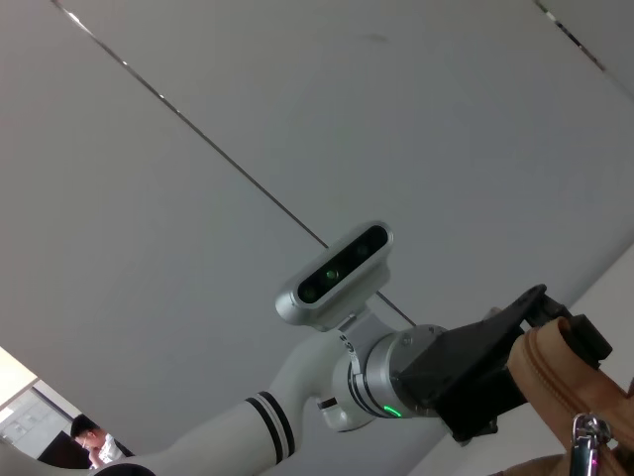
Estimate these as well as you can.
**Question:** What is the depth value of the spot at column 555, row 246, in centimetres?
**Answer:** The spot at column 555, row 246 has a depth from the camera of 80.7 centimetres.

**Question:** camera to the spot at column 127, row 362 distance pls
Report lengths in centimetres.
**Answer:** Measured from the camera, the spot at column 127, row 362 is 79.4 centimetres away.

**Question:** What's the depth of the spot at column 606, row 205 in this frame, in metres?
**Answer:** The spot at column 606, row 205 appears at a camera distance of 0.805 metres.

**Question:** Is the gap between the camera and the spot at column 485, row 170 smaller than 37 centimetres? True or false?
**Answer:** false

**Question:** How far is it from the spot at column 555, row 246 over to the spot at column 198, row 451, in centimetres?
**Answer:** The distance from the spot at column 555, row 246 to the spot at column 198, row 451 is 56.2 centimetres.

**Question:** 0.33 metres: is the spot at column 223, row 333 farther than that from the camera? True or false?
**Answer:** true

